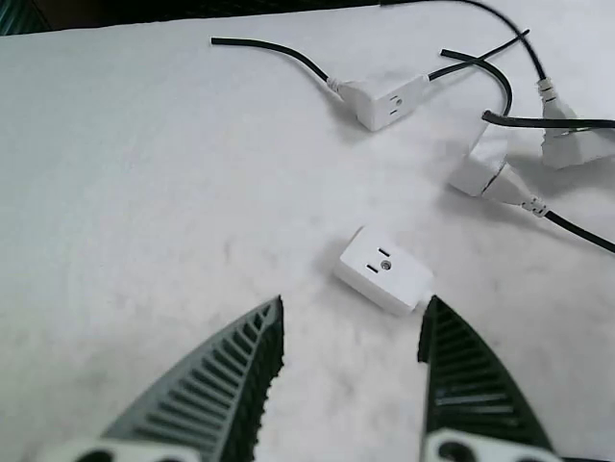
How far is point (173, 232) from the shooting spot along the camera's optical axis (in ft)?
0.818

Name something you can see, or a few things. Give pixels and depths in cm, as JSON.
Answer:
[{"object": "outlet socket", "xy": [384, 270], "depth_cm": 21.5}]

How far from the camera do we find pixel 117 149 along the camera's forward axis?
282 mm

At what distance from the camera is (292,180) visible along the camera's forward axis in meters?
0.266

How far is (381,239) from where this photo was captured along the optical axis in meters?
0.224

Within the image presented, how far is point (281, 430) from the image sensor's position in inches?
7.67

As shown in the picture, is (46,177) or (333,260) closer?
(333,260)

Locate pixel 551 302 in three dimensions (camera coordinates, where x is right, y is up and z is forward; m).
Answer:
(0.127, -0.038, 0.220)

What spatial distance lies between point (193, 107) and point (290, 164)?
3.25 inches

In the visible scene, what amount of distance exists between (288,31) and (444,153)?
0.512 feet

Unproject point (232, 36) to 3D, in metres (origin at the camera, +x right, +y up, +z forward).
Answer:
(-0.051, 0.144, 0.334)

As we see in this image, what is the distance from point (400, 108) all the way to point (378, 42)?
0.071m

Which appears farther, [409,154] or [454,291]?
[409,154]

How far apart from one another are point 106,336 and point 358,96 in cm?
19.9

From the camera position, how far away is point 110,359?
21.4 centimetres

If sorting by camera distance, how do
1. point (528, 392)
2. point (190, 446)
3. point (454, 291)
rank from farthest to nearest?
point (454, 291)
point (528, 392)
point (190, 446)

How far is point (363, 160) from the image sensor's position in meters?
0.272

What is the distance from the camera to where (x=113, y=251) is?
0.801 feet
